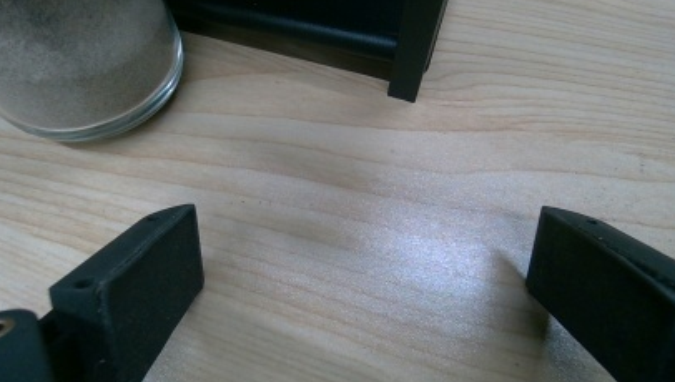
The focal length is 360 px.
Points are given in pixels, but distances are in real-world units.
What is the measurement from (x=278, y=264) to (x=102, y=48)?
0.096 metres

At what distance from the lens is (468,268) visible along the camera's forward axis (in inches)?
5.09

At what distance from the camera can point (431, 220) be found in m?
0.138

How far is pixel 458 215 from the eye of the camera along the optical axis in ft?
0.454

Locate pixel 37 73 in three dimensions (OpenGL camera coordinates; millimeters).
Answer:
(-98, 38, -116)

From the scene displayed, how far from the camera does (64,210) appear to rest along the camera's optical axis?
0.139m

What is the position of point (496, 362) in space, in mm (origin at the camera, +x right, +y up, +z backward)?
(51, -55, -116)

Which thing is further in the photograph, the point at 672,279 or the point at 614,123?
the point at 614,123

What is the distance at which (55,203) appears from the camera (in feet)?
0.460

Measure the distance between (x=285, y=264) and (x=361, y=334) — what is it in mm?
36

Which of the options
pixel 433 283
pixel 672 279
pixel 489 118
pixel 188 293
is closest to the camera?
pixel 672 279

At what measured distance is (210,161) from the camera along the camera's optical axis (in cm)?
14.9

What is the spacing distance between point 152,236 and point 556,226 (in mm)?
90

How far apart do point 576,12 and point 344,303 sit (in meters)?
0.191

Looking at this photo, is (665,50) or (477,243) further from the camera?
(665,50)

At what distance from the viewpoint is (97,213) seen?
0.454 ft

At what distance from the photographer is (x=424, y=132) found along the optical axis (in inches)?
6.12

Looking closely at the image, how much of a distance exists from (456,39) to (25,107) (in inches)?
7.27

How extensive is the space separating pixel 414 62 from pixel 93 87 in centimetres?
11.8

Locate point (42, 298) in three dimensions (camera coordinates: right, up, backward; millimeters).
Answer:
(-104, -38, -125)

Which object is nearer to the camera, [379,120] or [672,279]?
[672,279]

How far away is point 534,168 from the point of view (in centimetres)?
14.7

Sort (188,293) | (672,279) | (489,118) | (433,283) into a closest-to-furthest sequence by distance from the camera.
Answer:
1. (672,279)
2. (188,293)
3. (433,283)
4. (489,118)
